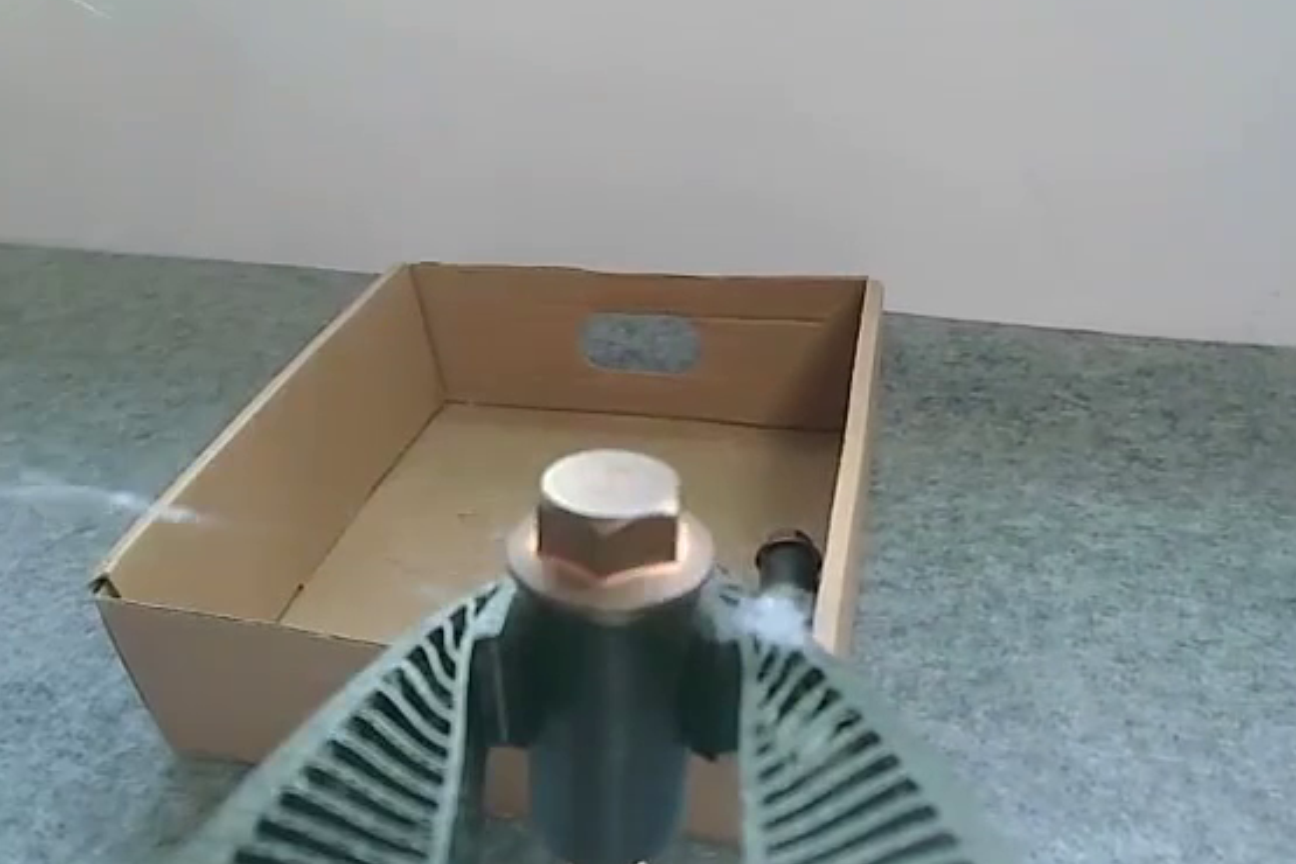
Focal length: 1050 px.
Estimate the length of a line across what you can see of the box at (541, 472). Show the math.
Real size ≈ 19.9 cm
Edge pixels: (108, 554), (872, 411)
Size in the image = sqrt((872 - 108)^2 + (554 - 411)^2) = 777 px
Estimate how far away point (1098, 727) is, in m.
0.282
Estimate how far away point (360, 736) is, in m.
0.094
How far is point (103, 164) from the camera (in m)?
0.547
